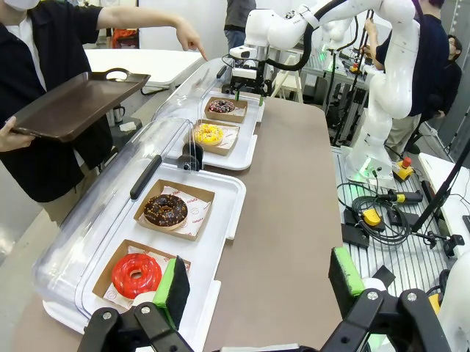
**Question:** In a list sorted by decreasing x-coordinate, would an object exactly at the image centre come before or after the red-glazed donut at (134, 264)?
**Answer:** before

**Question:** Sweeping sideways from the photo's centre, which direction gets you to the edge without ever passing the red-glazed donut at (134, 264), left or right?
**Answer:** right

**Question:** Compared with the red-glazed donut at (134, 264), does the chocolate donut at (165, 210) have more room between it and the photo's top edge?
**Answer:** no

